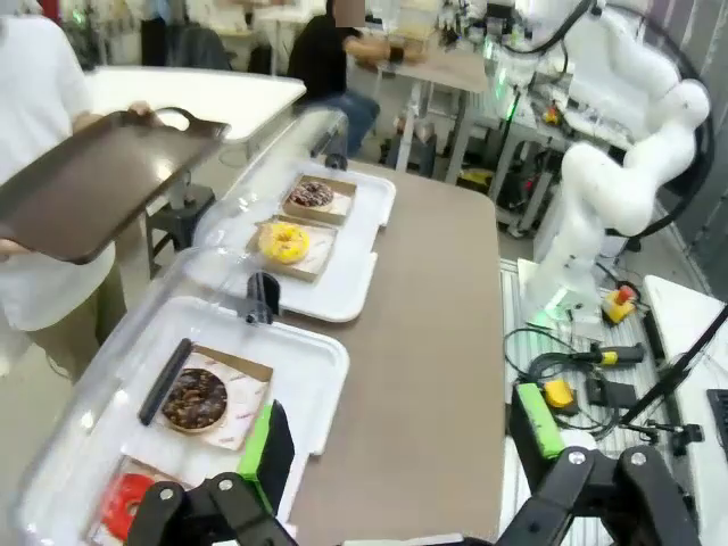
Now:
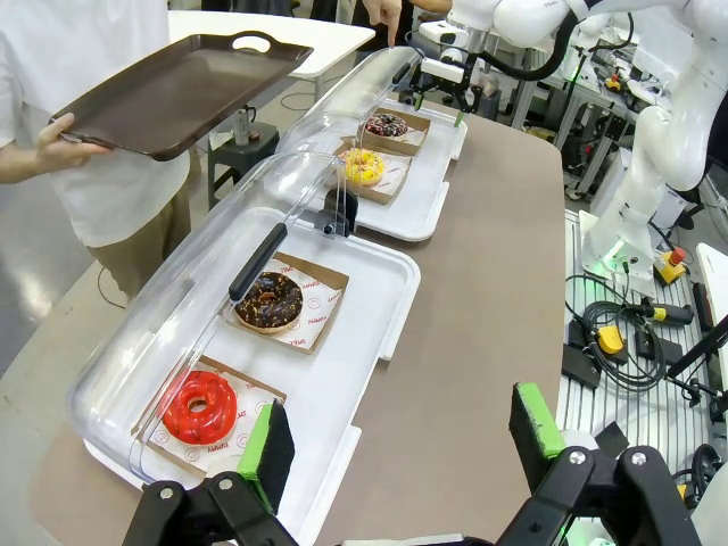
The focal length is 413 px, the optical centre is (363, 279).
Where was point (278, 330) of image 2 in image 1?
[204, 430]
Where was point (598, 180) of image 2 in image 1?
[541, 213]
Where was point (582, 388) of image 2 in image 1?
hidden
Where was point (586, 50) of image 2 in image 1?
[521, 87]
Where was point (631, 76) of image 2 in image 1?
[568, 108]
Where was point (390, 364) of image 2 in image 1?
[322, 459]
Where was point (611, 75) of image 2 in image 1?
[548, 109]
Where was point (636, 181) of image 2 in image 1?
[577, 227]
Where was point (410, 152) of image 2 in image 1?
[336, 222]
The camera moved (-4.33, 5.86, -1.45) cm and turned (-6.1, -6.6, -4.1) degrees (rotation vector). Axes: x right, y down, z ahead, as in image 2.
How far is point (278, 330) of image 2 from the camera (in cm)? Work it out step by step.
In image 1: (204, 430)
Lens distortion: too large to triangulate
Depth ~ 50.9 cm
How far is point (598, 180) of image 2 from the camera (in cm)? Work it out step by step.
In image 1: (541, 213)
Lens distortion: too large to triangulate
Depth ~ 225.1 cm
